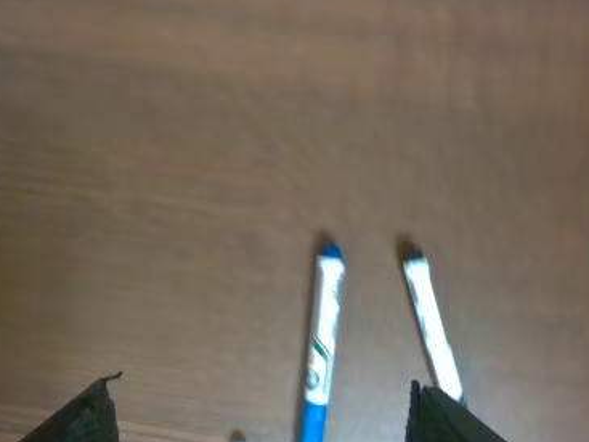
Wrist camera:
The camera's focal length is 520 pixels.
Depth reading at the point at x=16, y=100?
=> 0.334 m or so.
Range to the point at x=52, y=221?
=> 0.334 m or so.
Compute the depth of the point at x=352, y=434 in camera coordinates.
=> 0.352 m.
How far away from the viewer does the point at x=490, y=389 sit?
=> Estimated at 0.364 m.
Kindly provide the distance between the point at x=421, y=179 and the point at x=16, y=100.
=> I get 0.277 m.
